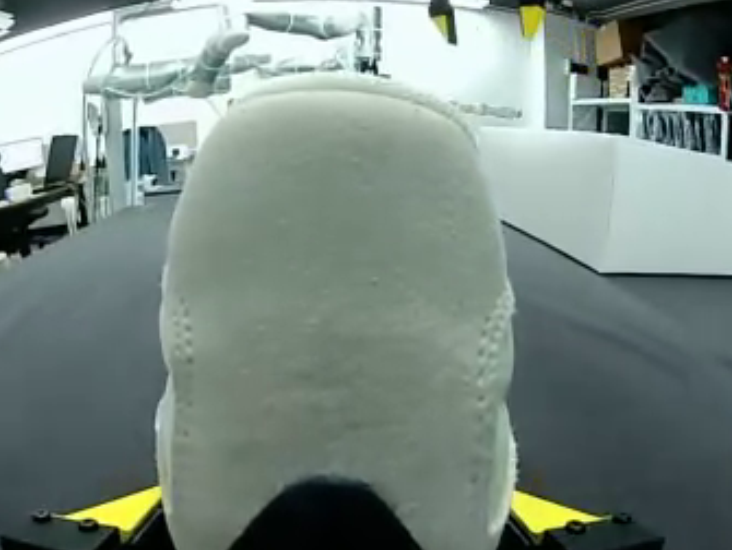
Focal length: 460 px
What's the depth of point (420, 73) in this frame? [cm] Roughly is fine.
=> 436 centimetres
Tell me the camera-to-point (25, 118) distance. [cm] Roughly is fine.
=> 395 centimetres
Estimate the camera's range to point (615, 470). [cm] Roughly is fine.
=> 16 centimetres
